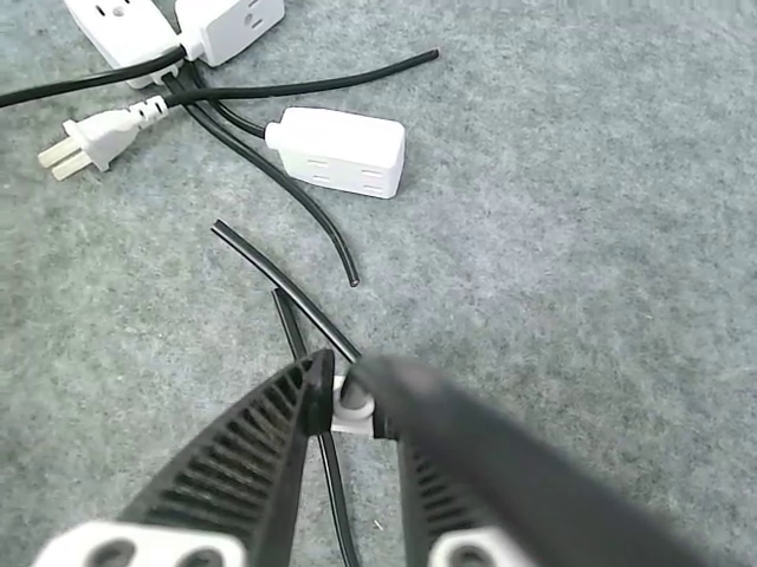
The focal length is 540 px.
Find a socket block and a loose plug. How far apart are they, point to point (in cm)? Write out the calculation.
Socket block: at (337, 152), depth ≈ 21.4 cm
Loose plug: at (96, 141), depth ≈ 22.3 cm
Gap in the image plane ≈ 10.0 cm
Depth gap = 22.3 − 21.4 = 0.9 cm
Straight-line distance = √(gap in the image plane² + depth gap²) = √(10.0² + 0.9²) = 10.0 cm
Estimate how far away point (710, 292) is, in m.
0.226
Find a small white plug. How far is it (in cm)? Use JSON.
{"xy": [353, 405], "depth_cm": 12.6}
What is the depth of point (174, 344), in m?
0.211
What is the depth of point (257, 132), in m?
0.238
